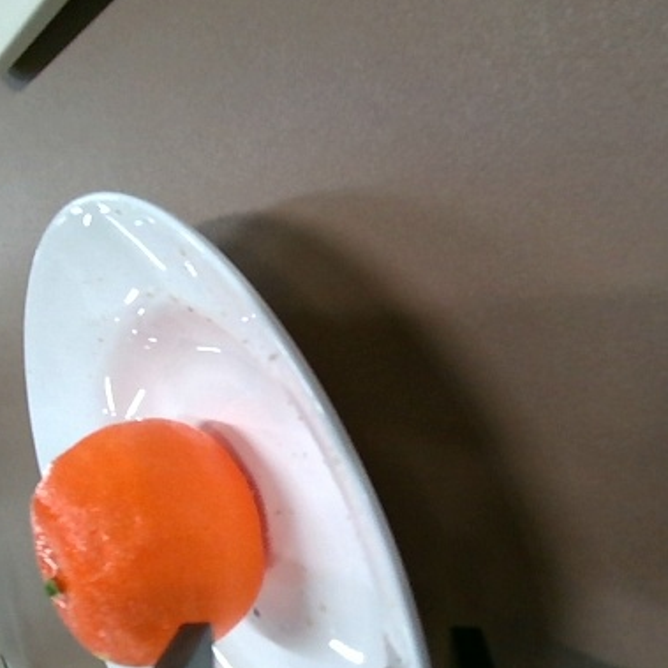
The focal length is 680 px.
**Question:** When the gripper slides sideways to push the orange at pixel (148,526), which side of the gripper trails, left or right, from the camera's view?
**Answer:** Right

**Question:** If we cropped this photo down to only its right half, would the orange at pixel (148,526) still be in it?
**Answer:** No

